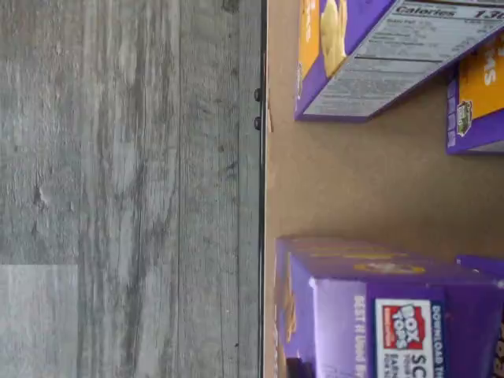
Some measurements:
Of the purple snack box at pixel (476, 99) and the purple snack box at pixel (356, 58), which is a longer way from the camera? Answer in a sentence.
I think the purple snack box at pixel (476, 99).
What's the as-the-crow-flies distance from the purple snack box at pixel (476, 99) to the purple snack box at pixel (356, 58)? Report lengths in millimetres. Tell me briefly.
~129 millimetres
